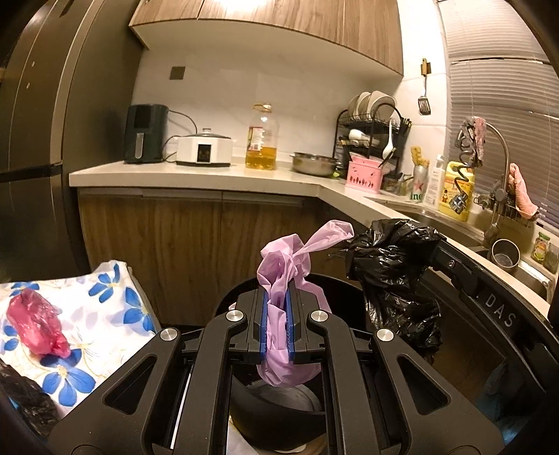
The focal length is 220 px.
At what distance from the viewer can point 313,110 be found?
47.56 inches

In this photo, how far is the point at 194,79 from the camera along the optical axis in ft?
3.20

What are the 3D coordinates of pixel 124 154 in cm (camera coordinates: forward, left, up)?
(80.5, 74.5, 33.3)

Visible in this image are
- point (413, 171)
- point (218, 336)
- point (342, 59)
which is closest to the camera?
point (218, 336)

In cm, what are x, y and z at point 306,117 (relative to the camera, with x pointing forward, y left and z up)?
(121.7, -18.7, 66.2)

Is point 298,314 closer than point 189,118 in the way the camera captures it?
Yes

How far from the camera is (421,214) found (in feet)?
2.41

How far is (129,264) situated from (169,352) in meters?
0.86

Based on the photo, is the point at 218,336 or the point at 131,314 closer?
the point at 218,336

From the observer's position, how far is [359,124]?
106.4 cm

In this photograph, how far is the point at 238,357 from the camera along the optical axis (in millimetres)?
68

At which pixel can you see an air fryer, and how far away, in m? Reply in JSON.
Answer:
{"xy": [145, 133], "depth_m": 0.804}

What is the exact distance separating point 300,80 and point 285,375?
1426 mm

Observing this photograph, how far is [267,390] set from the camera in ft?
1.19

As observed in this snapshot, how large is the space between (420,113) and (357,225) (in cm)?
85.8

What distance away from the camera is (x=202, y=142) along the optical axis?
83.7cm

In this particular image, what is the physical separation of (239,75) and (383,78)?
925mm

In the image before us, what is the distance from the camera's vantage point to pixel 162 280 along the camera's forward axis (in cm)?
75.4
